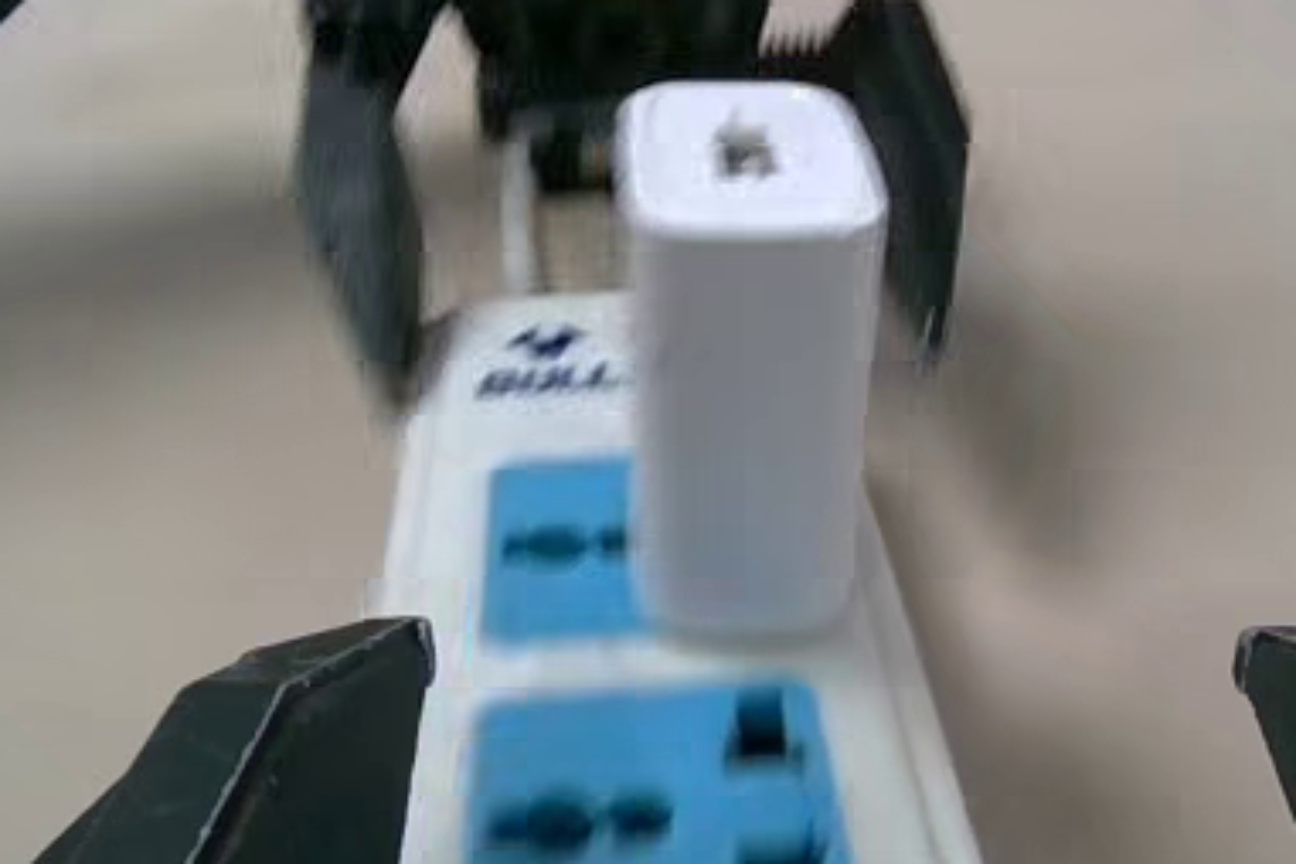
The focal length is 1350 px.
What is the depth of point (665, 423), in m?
0.135
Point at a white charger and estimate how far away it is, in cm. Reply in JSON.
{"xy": [750, 181], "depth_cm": 12.7}
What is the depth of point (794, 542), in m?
0.142
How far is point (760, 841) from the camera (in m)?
0.120
